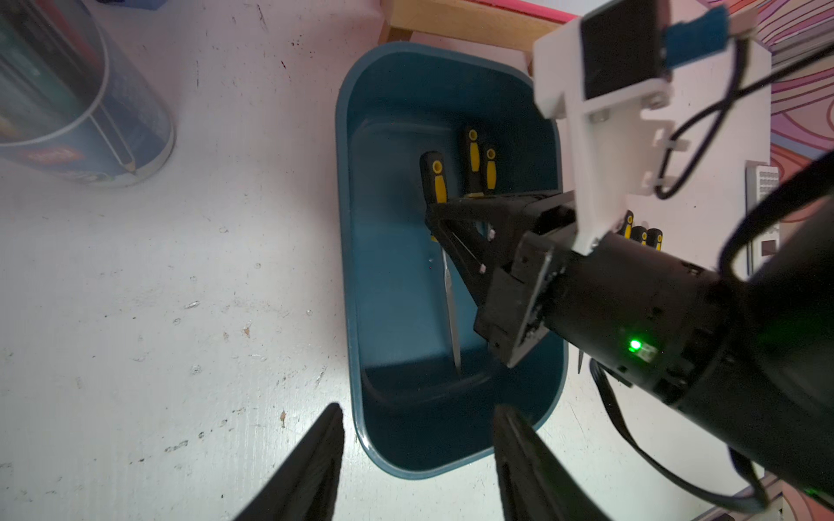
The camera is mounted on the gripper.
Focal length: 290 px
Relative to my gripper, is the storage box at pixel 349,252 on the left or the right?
Left, I think.
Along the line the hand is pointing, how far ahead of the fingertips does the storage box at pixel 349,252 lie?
Roughly 78 mm ahead of the tips.
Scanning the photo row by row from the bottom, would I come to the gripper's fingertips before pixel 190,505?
No.
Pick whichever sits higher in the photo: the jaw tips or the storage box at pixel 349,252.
The storage box at pixel 349,252 is higher in the photo.
